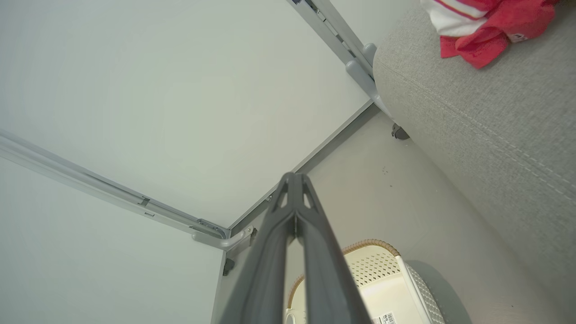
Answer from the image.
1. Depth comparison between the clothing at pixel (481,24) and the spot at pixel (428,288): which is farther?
the spot at pixel (428,288)
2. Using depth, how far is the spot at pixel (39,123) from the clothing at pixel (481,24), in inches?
46.8 inches
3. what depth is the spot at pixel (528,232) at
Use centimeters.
18.3 centimeters
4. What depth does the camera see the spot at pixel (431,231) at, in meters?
0.490 meters
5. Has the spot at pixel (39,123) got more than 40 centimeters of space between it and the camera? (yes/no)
yes
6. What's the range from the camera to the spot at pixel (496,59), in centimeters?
20.2 centimeters
